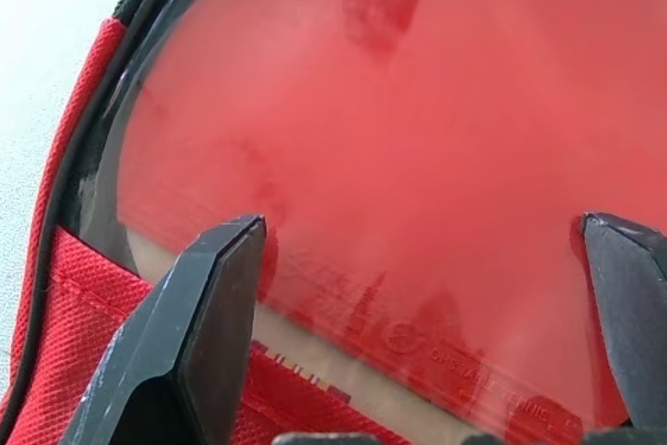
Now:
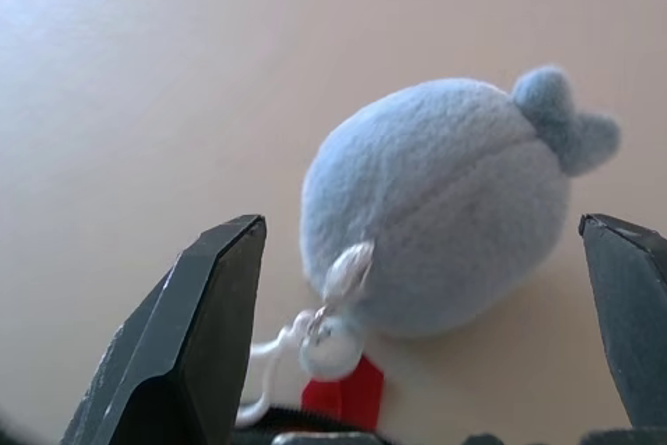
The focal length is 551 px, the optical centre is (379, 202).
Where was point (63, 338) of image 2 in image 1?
out of view
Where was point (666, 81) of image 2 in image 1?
out of view
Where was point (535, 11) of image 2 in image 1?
out of view
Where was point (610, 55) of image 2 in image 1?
out of view
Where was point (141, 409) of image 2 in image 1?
on the gripper
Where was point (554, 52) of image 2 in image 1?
out of view
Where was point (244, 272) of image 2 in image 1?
on the gripper
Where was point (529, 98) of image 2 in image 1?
out of view
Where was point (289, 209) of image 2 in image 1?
out of view
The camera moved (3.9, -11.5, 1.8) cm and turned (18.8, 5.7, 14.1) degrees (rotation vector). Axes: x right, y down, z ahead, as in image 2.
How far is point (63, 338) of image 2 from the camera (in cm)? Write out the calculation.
Same point in image 1: out of view, so can't triangulate
Depth ~ 21.2 cm
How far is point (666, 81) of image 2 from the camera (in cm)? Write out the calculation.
Same point in image 1: out of view, so can't triangulate
Depth ~ 22.6 cm
